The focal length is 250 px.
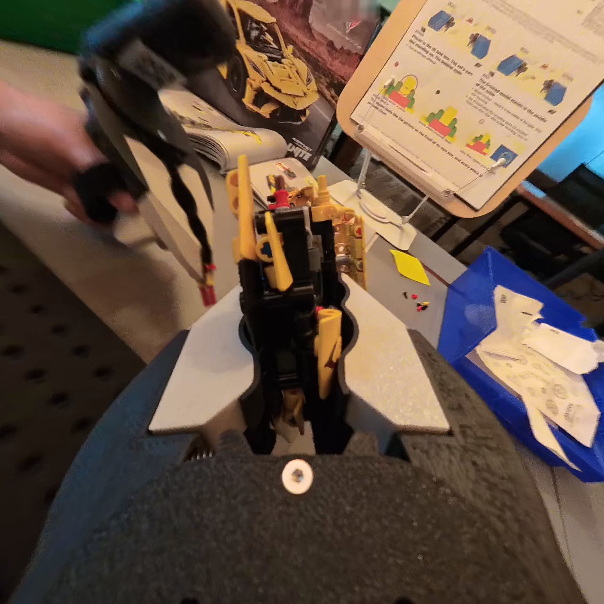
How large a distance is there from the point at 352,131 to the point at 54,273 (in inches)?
19.51

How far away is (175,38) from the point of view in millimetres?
167

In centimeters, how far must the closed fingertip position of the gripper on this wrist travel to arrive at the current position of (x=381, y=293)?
28.9

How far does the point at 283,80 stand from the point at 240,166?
581 mm

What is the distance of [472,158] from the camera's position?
42.3 cm

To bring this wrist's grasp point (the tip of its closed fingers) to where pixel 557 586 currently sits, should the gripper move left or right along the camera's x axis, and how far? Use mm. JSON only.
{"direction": "right", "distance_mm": 41}

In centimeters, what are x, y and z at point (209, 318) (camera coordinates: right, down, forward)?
(-3.6, 0.6, 9.8)

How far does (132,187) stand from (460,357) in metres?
0.356

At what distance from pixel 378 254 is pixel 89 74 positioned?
0.437 meters

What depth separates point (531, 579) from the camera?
0.039 m

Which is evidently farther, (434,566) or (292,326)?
(292,326)

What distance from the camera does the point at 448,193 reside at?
43.5 cm

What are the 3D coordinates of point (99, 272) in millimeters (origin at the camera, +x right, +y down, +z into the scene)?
(-183, -26, 229)

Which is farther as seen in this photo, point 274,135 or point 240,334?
point 274,135

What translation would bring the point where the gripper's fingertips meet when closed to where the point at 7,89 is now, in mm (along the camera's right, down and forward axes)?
(-214, -140, 32)

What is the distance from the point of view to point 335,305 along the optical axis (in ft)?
0.400

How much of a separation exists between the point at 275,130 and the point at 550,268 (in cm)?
238.3

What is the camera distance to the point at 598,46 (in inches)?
14.09

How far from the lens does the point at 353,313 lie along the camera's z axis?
10.1 centimetres

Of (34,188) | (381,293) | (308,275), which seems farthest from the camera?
(381,293)

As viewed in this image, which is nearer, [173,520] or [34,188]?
[173,520]

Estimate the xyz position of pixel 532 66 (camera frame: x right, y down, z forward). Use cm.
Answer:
(34.7, -35.4, 38.1)

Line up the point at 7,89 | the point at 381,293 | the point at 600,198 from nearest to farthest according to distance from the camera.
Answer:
the point at 7,89
the point at 381,293
the point at 600,198

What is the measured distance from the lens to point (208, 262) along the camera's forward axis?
0.648ft

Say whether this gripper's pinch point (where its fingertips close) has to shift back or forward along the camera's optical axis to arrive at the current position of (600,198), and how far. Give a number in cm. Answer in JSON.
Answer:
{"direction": "forward", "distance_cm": 172.6}

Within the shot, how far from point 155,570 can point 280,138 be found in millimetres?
607

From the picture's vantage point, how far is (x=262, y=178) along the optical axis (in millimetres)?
432
